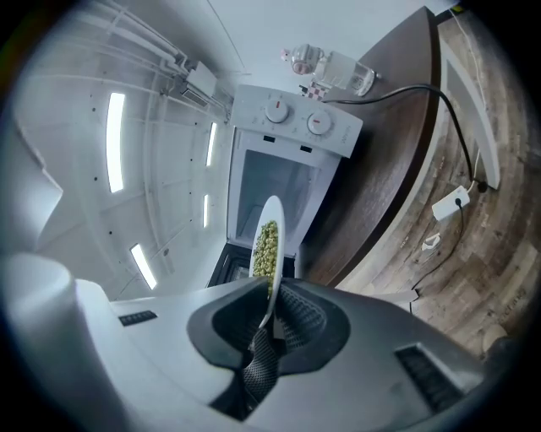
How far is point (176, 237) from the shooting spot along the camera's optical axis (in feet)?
11.081

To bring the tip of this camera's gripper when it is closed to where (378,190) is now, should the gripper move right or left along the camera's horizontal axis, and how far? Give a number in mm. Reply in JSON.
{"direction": "right", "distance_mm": 161}

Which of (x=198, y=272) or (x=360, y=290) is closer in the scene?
(x=360, y=290)

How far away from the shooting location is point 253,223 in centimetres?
50.6

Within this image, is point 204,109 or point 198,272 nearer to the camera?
point 204,109

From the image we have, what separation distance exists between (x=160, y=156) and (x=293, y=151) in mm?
3313

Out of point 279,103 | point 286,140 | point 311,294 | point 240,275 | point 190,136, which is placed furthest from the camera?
point 190,136

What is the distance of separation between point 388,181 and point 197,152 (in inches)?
173.23

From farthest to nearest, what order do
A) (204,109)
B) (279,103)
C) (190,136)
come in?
(190,136)
(204,109)
(279,103)

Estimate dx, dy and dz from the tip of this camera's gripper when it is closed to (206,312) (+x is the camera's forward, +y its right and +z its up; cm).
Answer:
(-5.7, -2.5, 0.4)

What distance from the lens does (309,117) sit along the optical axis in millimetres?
183

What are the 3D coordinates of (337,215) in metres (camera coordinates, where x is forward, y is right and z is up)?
(0.257, 0.142, -0.003)

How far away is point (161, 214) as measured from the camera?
8.651 ft

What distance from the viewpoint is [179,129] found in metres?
2.337

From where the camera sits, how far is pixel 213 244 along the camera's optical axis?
464.7cm

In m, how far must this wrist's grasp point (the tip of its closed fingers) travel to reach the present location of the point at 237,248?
0.308

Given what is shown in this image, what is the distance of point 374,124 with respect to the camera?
165 millimetres

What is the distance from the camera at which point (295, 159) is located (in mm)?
256

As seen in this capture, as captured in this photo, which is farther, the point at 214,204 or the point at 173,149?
the point at 214,204

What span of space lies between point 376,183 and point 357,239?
9.1cm

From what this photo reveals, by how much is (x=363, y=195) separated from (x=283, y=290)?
7.67 inches

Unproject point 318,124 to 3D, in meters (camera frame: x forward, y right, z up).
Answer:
(0.176, 0.076, 0.147)

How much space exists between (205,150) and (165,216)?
238.0 cm

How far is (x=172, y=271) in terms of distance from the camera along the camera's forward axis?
333.4 cm

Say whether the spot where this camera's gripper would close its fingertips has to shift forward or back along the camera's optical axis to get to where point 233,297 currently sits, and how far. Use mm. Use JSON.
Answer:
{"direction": "back", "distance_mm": 41}

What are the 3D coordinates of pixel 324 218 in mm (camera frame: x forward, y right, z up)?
(322, 138, -10)

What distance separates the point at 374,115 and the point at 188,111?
3893mm
